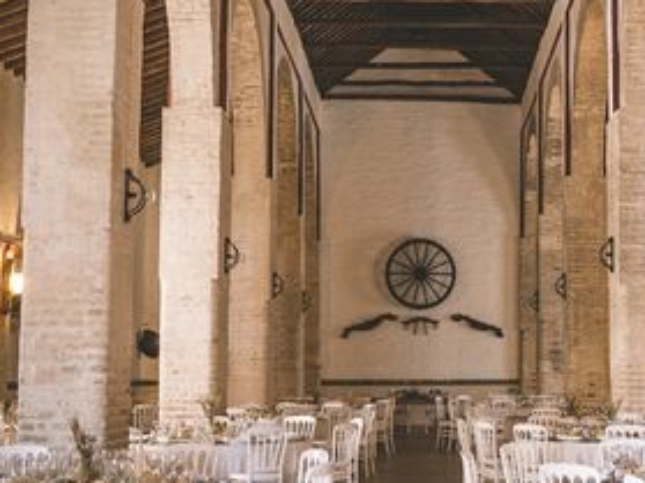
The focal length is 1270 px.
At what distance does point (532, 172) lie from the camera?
72.0 feet

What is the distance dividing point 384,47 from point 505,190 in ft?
11.3

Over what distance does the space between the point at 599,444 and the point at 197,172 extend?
16.3ft

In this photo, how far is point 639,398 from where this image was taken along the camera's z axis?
38.3 feet

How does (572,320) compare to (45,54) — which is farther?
(572,320)

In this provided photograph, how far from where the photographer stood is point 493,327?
74.4 ft

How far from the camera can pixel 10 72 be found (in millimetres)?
16557

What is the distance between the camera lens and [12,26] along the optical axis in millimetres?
15247

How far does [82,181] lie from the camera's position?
8154mm

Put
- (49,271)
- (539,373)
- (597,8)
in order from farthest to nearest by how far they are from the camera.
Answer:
(539,373) → (597,8) → (49,271)

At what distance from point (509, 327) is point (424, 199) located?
2.79 metres

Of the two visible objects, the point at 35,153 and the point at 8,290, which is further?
the point at 8,290

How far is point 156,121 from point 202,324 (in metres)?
9.96

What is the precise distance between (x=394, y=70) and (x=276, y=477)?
1468cm

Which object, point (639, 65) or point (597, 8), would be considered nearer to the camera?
point (639, 65)

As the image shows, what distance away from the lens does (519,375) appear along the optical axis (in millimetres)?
22488

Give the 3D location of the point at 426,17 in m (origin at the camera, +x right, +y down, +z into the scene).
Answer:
(1.69, -3.65, 20.54)

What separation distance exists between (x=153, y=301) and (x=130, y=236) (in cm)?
1376

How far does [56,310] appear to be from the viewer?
8.03 metres

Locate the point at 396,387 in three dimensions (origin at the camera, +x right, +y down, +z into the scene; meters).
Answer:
(1.33, 2.61, 22.78)

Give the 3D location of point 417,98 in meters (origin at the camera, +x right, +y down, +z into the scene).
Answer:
(1.75, -2.64, 23.29)

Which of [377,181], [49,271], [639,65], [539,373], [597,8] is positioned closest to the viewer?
[49,271]

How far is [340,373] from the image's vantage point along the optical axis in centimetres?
2296
